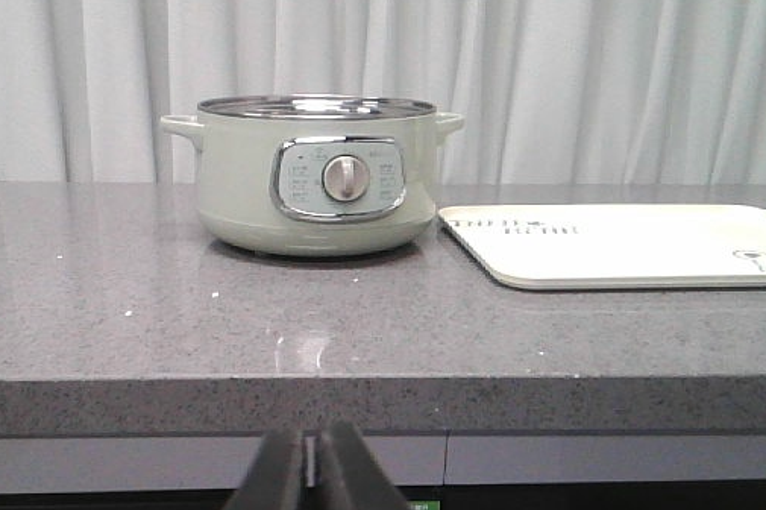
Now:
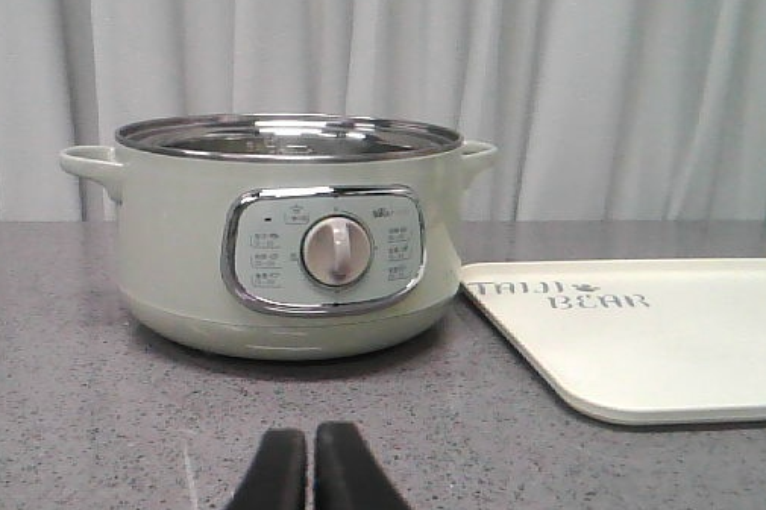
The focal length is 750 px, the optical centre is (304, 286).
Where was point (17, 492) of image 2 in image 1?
[151, 311]
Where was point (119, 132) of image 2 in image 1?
[200, 105]
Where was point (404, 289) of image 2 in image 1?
[391, 206]
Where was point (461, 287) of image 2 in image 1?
[441, 220]
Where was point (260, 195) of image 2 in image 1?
[295, 141]
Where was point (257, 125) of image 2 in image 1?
[293, 103]
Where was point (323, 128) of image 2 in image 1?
[341, 105]
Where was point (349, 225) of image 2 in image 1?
[354, 161]
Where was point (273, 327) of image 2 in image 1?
[303, 230]
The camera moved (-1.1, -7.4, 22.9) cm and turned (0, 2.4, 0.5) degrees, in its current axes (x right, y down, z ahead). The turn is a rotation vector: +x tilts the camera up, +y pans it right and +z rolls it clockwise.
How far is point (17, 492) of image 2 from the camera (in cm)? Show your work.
Same point in image 1: (151, 311)
Lens distortion: small
Without the rotation = (151, 311) rotated by (0, -2.4, -0.5) degrees = (118, 313)
Disparity in y = 313 - 492 = -179 px
Pixels from centre = 313 - 286 = 27 px
Depth = (focal length * move down - pixels from centre * move ahead) / disparity = (750 * (-7.4) - 27 * 22.9) / (-179) = (-5550 - 618.3) / (-179) = -6168.3 / (-179) = 34.5 cm
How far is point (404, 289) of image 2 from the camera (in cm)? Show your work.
Same point in image 1: (391, 206)
Lens distortion: small
Without the rotation = (391, 206) rotated by (0, -2.4, -0.5) degrees = (359, 206)
Disparity in y = 206 - 289 = -83 px
Pixels from centre = 206 - 286 = -80 px
Depth = (focal length * move down - pixels from centre * move ahead) / disparity = (750 * (-7.4) - (-80) * 22.9) / (-83) = (-5550 - (-1832)) / (-83) = -3718 / (-83) = 44.8 cm
